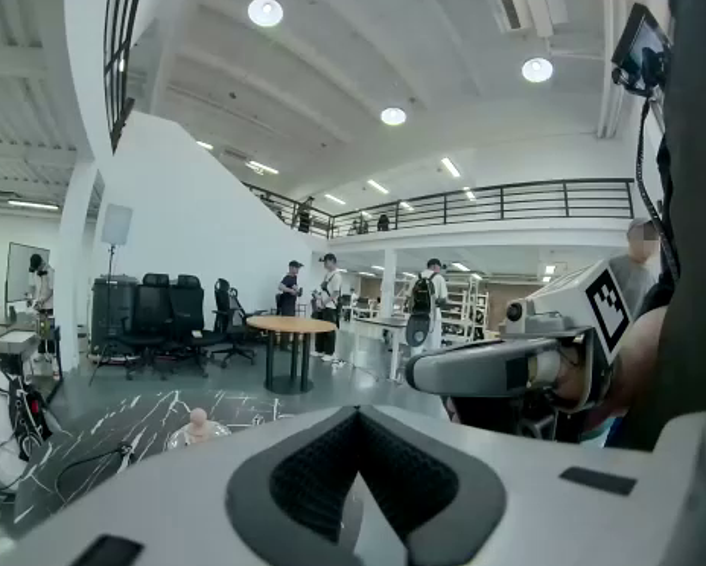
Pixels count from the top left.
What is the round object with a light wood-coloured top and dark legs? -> A round table
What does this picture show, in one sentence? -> It shows a gripper's view of a spacious workshop or office with people standing about, chairs, tables and a railed balcony above.
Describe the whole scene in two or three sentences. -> This is a wide-angle view of a large, bright indoor workspace with white walls, a high ceiling and a railed upper level. Several people stand around the room, with black office chairs and a round wooden-topped table in the middle distance. Gripper jaws fill the bottom of the view, and another device with a black and white marker is on the right.
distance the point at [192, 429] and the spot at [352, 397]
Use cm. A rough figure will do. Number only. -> 240
